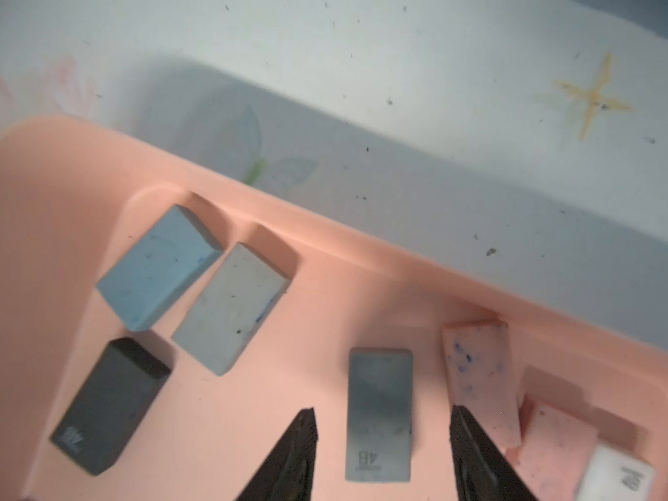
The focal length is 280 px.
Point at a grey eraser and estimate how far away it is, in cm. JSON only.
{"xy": [379, 391], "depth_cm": 11.1}
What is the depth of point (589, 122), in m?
0.124
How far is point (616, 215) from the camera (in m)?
0.123
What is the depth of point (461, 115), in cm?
12.6
